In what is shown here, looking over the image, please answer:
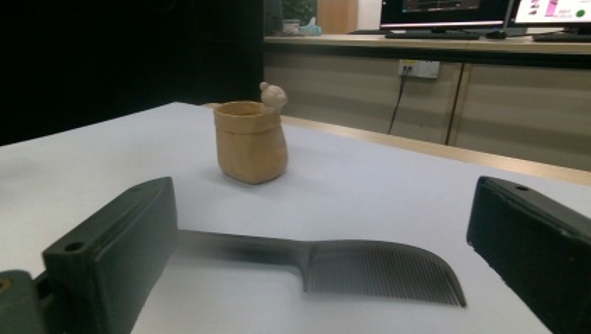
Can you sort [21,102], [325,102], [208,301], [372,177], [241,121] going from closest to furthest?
[208,301] < [241,121] < [372,177] < [21,102] < [325,102]

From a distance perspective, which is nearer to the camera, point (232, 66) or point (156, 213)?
point (156, 213)

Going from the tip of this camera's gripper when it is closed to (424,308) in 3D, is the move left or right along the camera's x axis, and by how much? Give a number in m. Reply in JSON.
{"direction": "right", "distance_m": 0.073}

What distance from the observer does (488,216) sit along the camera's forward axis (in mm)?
80

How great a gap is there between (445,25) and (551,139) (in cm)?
77.7

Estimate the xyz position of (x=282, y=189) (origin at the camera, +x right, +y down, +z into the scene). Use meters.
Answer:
(-0.014, 0.025, 0.328)

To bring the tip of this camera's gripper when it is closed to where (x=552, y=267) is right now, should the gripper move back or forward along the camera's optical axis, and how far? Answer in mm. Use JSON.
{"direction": "back", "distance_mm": 49}

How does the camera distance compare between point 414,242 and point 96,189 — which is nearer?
point 414,242

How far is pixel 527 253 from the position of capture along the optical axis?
68 mm

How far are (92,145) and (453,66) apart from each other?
134.4 cm

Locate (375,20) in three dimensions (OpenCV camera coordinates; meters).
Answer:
(0.672, -1.221, 2.512)

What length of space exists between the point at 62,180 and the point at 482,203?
1.415 feet

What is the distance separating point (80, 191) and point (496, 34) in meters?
1.67

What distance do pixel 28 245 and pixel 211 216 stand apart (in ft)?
0.49

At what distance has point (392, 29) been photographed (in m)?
1.73

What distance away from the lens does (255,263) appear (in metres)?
0.23

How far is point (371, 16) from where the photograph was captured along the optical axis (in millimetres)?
2518

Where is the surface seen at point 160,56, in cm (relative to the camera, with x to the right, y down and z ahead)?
(-56.0, -46.1, 126.0)

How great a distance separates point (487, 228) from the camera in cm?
8.0

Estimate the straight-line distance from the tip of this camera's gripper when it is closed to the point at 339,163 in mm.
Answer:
276

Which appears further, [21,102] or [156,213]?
[21,102]

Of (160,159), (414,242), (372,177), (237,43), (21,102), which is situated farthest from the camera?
(237,43)

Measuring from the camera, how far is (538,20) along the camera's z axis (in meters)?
1.33

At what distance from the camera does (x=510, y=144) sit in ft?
4.16

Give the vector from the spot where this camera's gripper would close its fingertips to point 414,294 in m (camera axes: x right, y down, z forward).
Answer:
(0.070, 0.078, 0.087)

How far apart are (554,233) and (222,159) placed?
319 mm

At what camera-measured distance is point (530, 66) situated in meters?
1.12
